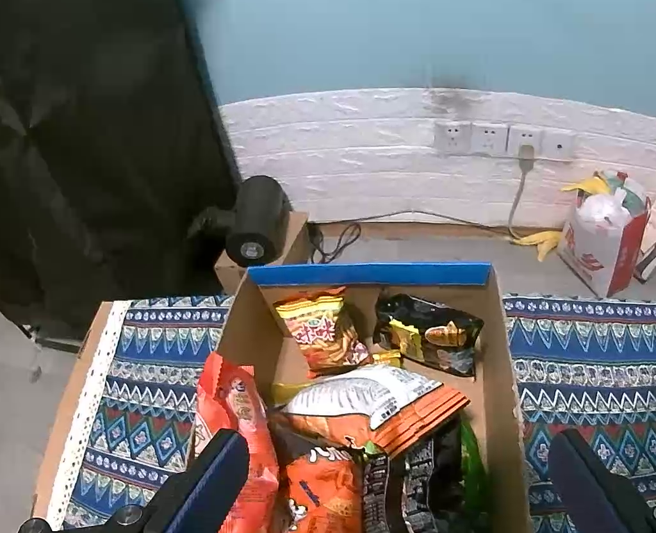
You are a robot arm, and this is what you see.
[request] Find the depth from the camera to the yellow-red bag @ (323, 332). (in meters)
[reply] That's 0.344m.
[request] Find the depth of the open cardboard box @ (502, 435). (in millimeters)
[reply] The camera is 248mm from the open cardboard box @ (502, 435).
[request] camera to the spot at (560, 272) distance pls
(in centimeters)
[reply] Approximately 88.7cm.
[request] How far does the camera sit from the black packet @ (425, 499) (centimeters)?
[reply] About 21.1cm from the camera.
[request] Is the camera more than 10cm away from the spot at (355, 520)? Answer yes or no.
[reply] yes
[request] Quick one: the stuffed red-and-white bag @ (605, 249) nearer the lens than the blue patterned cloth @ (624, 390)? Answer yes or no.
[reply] no
